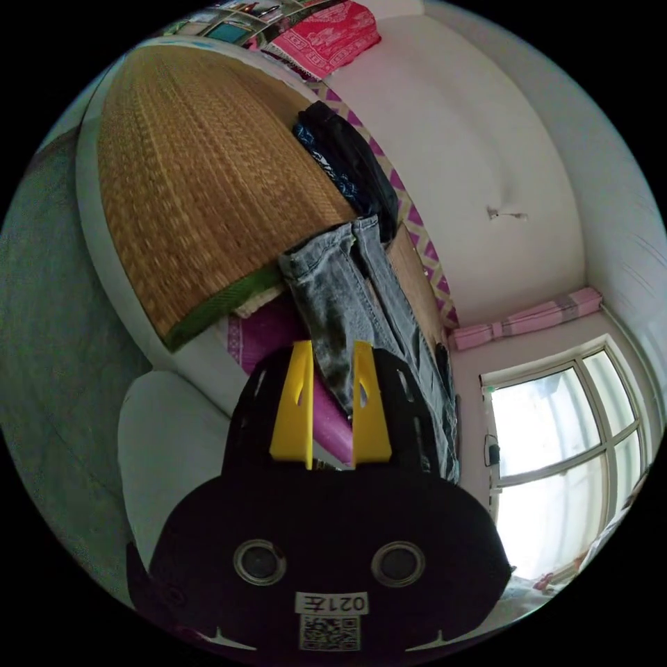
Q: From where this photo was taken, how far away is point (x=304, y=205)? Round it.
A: roughly 0.23 m
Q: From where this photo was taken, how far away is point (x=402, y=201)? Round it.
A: roughly 1.64 m
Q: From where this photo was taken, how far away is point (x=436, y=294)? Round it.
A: roughly 2.15 m
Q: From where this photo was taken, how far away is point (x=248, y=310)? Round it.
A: roughly 0.13 m
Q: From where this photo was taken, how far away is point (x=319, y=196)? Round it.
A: roughly 0.28 m
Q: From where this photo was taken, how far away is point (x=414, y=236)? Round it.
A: roughly 1.84 m
